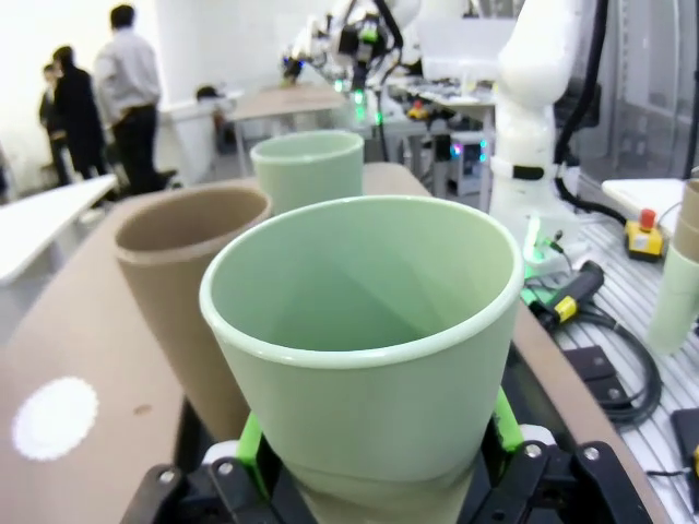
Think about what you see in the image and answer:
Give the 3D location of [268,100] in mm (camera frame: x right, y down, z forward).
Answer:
(-475, -977, 2161)

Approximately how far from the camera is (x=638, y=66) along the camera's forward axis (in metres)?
2.280

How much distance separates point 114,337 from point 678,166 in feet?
11.454

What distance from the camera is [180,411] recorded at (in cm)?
26.4

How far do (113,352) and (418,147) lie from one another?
7.732 ft

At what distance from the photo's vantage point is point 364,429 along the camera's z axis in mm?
75

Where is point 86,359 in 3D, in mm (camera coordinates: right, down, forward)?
(-265, 92, 335)

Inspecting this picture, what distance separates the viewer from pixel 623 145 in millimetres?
2829

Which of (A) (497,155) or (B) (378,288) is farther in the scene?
(A) (497,155)

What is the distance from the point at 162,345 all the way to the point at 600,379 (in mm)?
494

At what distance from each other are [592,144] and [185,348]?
12.485ft

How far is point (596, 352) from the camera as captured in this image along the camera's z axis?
47.1cm

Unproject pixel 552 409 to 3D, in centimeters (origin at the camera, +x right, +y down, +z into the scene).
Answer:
(14.2, 9.9, 24.3)

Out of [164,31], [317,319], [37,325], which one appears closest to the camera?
[317,319]

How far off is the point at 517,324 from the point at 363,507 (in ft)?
0.932

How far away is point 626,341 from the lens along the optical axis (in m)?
0.498

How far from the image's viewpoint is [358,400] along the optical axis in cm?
7.0

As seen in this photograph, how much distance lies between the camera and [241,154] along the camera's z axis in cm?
315.2

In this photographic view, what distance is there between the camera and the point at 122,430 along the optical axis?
26.5 cm

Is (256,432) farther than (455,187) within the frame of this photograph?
No

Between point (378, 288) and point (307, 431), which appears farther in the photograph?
point (378, 288)

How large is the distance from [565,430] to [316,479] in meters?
0.208

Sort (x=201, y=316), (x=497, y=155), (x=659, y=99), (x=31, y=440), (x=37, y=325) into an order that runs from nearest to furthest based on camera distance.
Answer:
(x=201, y=316)
(x=31, y=440)
(x=37, y=325)
(x=497, y=155)
(x=659, y=99)
